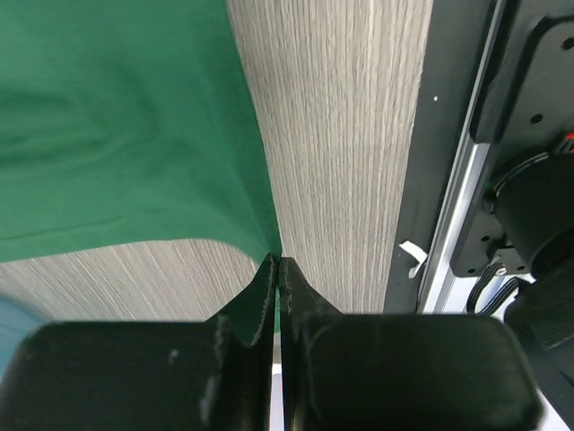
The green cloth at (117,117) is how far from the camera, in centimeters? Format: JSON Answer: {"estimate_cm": 20.7}
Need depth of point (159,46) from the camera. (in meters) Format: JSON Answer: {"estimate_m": 0.175}
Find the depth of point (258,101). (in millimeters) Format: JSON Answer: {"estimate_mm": 201}
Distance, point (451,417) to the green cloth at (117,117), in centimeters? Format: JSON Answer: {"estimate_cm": 22.5}
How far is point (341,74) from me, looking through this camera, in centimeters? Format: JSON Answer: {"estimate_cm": 19.0}
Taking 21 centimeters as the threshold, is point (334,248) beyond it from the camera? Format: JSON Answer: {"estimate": true}
